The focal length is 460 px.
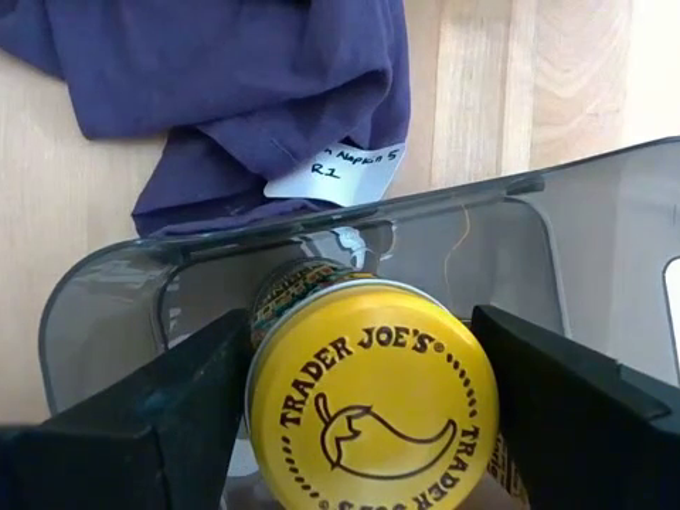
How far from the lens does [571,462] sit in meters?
0.074

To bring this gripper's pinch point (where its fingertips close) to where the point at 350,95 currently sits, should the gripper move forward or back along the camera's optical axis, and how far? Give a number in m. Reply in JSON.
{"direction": "forward", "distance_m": 0.048}

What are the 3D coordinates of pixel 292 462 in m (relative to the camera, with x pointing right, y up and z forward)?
(-0.008, -0.035, 0.077)

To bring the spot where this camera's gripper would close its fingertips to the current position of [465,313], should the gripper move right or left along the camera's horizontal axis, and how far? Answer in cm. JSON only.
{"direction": "right", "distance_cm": 5.3}

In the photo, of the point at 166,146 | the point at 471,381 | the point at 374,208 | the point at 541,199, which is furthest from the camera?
the point at 541,199

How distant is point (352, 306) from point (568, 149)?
0.187 metres

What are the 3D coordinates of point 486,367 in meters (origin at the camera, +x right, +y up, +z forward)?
(0.026, -0.020, 0.083)

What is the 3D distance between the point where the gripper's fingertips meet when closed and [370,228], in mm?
98

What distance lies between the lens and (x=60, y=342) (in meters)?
0.105

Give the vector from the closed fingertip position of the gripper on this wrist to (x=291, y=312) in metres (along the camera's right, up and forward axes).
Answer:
(-0.012, 0.008, -0.026)

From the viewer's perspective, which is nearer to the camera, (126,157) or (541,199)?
(126,157)

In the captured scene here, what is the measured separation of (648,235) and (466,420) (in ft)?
0.428

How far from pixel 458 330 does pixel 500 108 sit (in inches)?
6.45

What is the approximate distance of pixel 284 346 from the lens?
77 millimetres

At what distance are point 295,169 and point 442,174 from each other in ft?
0.238

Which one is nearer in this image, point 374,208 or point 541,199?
point 374,208

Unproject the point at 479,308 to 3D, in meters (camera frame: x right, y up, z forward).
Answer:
(0.031, -0.012, 0.105)

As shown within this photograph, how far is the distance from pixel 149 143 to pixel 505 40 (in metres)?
0.164

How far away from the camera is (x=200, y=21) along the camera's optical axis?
0.161 metres

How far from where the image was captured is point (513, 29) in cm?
21.4

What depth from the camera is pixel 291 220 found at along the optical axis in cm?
15.1

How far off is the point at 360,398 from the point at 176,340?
12.9 cm

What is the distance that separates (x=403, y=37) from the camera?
0.185m

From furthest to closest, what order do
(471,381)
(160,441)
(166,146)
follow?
1. (166,146)
2. (471,381)
3. (160,441)

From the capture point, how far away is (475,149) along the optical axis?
212 mm

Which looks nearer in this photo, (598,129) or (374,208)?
(374,208)

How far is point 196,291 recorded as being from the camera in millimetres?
186
